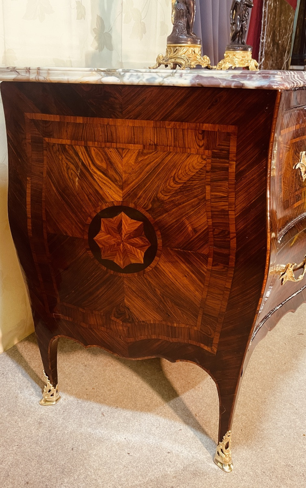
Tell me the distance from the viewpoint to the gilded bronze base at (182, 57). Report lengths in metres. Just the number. 1.45
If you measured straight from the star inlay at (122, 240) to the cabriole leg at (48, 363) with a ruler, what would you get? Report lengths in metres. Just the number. 0.38
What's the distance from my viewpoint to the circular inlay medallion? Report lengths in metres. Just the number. 1.15
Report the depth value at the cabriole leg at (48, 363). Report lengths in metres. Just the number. 1.36
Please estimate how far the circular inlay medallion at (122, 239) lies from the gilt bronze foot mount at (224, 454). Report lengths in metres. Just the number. 0.47
